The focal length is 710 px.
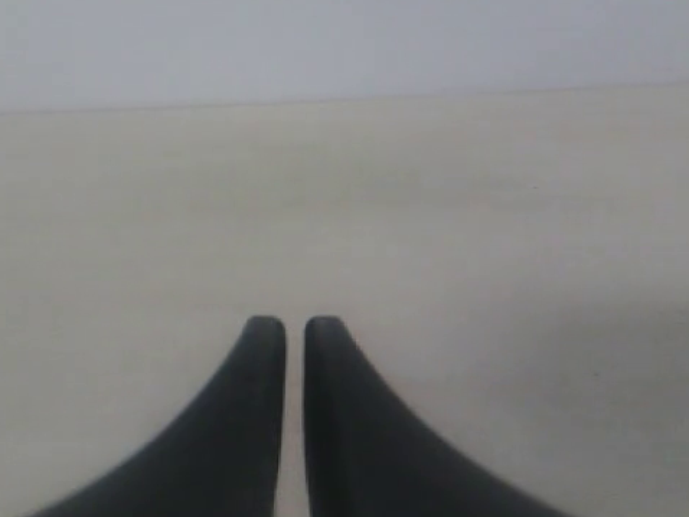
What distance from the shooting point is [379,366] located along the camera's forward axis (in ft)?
1.248

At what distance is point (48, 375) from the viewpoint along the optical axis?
38.4 cm

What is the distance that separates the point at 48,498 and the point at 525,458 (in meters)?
0.214

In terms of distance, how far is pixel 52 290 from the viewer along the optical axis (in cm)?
44.4

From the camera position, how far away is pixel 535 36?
636 millimetres

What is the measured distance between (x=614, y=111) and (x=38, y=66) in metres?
0.520

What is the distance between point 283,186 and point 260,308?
144mm

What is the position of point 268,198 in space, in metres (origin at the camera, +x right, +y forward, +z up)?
(-0.056, 0.524, 0.045)

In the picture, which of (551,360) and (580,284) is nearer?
(551,360)

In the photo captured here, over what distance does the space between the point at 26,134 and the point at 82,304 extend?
11.12 inches

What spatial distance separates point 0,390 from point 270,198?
227 millimetres

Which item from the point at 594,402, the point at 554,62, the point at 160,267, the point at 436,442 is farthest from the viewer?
the point at 554,62

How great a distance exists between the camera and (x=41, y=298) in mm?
438

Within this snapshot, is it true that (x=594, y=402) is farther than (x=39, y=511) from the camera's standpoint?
Yes

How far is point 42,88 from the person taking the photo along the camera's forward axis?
2.143ft

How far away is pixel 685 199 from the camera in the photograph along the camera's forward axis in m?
0.500

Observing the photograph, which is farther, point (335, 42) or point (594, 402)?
point (335, 42)

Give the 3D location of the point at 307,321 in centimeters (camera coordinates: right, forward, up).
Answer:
(-2.1, 41.0, -3.6)

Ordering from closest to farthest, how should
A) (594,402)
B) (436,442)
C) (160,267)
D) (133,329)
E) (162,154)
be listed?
1. (436,442)
2. (594,402)
3. (133,329)
4. (160,267)
5. (162,154)

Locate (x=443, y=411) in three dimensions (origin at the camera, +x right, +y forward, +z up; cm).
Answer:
(4.8, 35.6, -7.4)

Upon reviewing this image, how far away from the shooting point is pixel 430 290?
43.0 centimetres

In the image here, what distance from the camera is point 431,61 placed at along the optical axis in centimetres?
64.7
